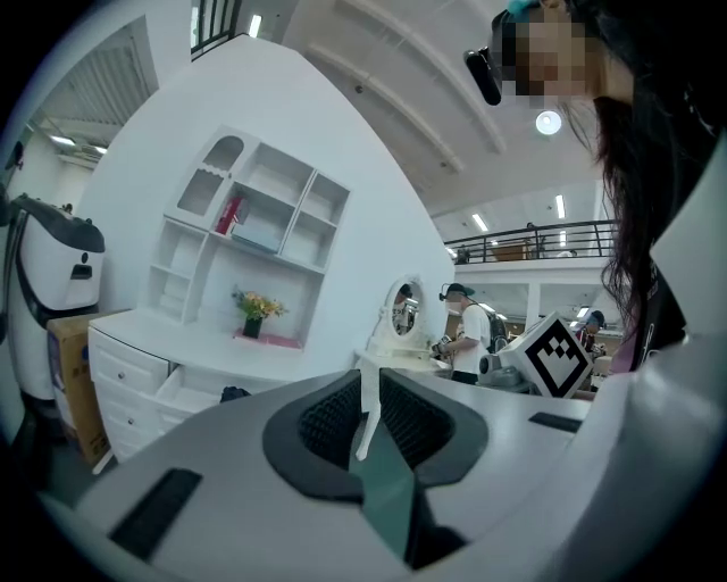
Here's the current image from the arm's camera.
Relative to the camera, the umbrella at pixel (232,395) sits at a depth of 0.425 metres.
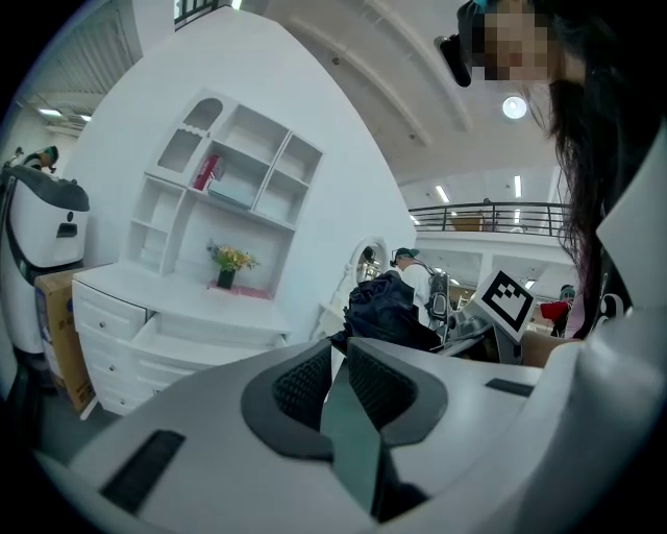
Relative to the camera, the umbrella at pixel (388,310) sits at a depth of 0.163 metres.
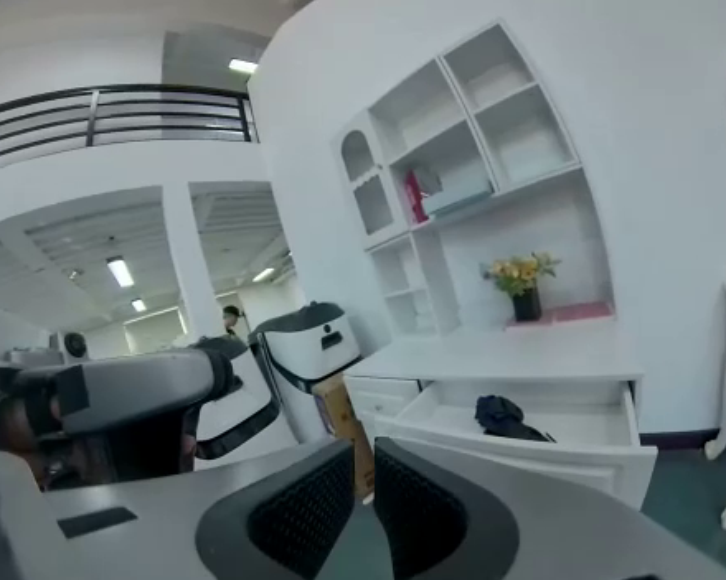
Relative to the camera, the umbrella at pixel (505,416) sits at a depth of 0.490 metres.
